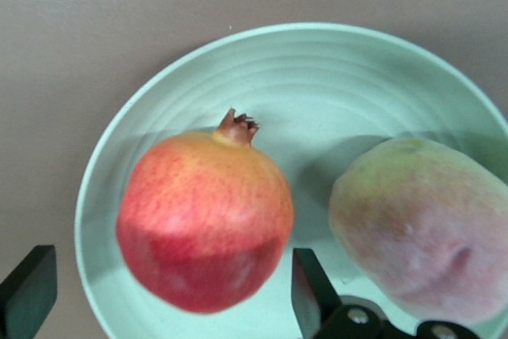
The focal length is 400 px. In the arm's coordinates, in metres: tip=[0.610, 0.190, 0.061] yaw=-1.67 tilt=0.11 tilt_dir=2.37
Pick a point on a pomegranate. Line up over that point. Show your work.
Pomegranate: at (203, 218)
Where the gripper would land: (177, 256)
Offset right in the image ≈ 0.012 m
Offset up in the image ≈ 0.022 m
Image right, in the arm's axes = (cos(yaw), sin(yaw)) = (cos(-1.67), sin(-1.67)) = (-0.099, -0.995)
Image up, in the arm's axes = (-sin(yaw), cos(yaw)) = (0.995, -0.099)
Move = offset right · image right + offset up · image up = 0.012 · (-0.099, -0.995) + 0.022 · (0.995, -0.099) = (0.021, -0.014) m
Goal = tip + move = (0.610, 0.190) + (0.021, -0.014) = (0.631, 0.176) m
Length of the move = √(0.021² + (-0.014)²) = 0.025 m
Already lined up (within 0.02 m)? 0.025 ≥ 0.02, so no
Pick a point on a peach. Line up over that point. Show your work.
Peach: at (429, 226)
Where the gripper would land: (177, 256)
Offset right in the image ≈ 0.096 m
Offset up in the image ≈ 0.020 m
Image right, in the arm's axes = (cos(yaw), sin(yaw)) = (cos(-1.67), sin(-1.67)) = (-0.099, -0.995)
Image up, in the arm's axes = (-sin(yaw), cos(yaw)) = (0.995, -0.099)
Move = offset right · image right + offset up · image up = 0.096 · (-0.099, -0.995) + 0.020 · (0.995, -0.099) = (0.010, -0.098) m
Goal = tip + move = (0.610, 0.190) + (0.010, -0.098) = (0.620, 0.092) m
Length of the move = √(0.010² + (-0.098)²) = 0.099 m
Already lined up (within 0.02 m)? 0.099 ≥ 0.02, so no
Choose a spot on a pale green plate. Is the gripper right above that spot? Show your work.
Pale green plate: at (367, 63)
Where the gripper would land: (177, 256)
Offset right in the image ≈ 0.087 m
Offset up in the image ≈ 0.075 m
Image right, in the arm's axes = (cos(yaw), sin(yaw)) = (cos(-1.67), sin(-1.67)) = (-0.099, -0.995)
Image up, in the arm's axes = (-sin(yaw), cos(yaw)) = (0.995, -0.099)
Move = offset right · image right + offset up · image up = 0.087 · (-0.099, -0.995) + 0.075 · (0.995, -0.099) = (0.066, -0.094) m
Goal = tip + move = (0.610, 0.190) + (0.066, -0.094) = (0.676, 0.096) m
Length of the move = √(0.066² + (-0.094)²) = 0.115 m
Lined up (within 0.02 m)? 0.115 ≥ 0.02, so no
